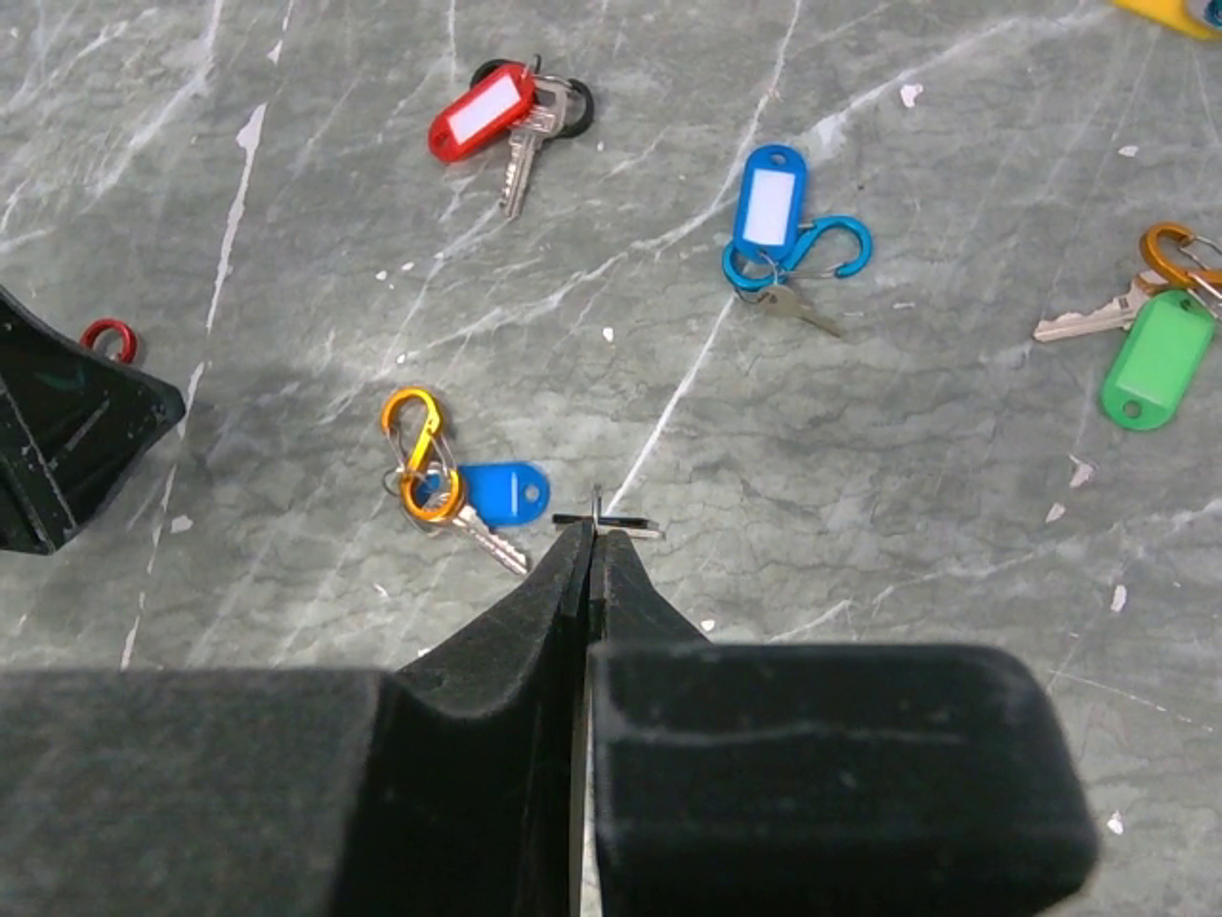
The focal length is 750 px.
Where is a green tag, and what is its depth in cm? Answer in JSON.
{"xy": [1165, 348], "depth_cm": 24.1}
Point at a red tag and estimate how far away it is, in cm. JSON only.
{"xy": [499, 104], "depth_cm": 28.2}
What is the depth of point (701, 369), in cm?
26.6
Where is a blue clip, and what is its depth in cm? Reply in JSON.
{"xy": [850, 224], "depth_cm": 26.2}
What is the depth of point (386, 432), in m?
0.274
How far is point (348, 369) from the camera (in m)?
0.285
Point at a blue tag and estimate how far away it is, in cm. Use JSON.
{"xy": [770, 199], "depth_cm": 26.4}
